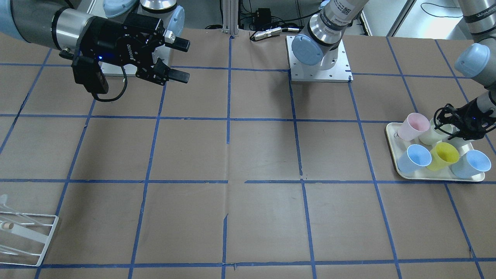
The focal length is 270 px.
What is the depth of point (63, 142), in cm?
89.0
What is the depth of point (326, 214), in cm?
81.8
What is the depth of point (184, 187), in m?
0.835
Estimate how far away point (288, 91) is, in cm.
104.5
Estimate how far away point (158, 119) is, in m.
0.952
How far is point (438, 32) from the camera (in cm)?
252.5
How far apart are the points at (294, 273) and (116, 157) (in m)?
0.643
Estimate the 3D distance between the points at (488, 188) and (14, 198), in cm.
146.8
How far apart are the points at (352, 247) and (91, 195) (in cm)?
78.0
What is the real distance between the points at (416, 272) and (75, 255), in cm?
92.7
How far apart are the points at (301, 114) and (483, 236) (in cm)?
66.0
